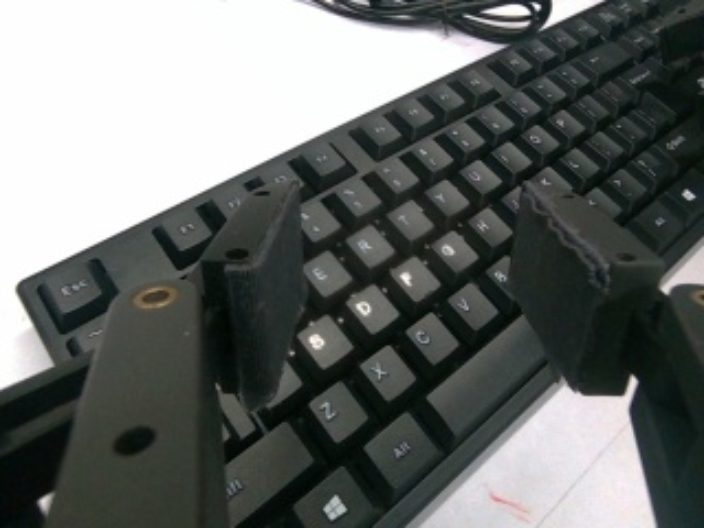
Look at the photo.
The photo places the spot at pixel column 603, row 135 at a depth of 205 mm.
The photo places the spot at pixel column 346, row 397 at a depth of 140 mm.
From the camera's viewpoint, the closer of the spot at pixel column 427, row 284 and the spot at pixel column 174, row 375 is the spot at pixel column 174, row 375.
